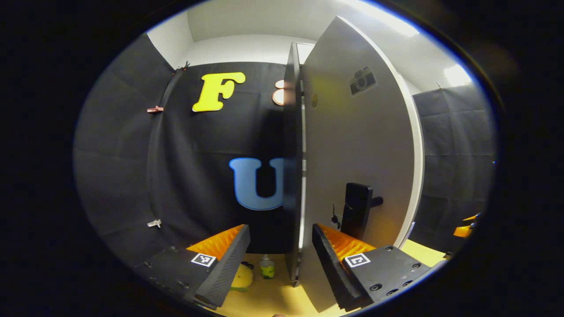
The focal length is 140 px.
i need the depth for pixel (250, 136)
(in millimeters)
654 millimeters
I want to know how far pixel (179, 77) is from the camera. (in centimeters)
58.2 centimeters
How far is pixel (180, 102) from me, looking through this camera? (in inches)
23.2 inches
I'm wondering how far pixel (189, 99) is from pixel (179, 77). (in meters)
0.267 meters
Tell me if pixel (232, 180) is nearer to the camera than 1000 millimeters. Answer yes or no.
yes
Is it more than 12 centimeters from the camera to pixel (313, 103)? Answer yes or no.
yes
